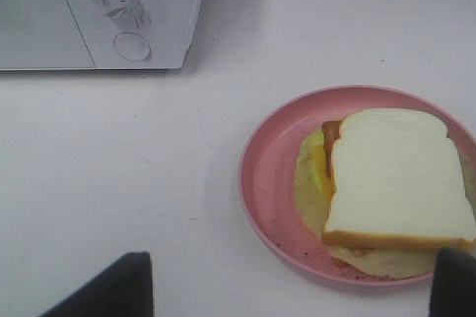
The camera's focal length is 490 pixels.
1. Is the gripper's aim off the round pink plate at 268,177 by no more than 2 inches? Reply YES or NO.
NO.
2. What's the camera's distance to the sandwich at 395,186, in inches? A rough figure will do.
15 inches.
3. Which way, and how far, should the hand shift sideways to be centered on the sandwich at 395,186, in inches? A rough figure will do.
Right 3 inches.
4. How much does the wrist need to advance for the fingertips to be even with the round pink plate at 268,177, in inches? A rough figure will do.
12 inches.
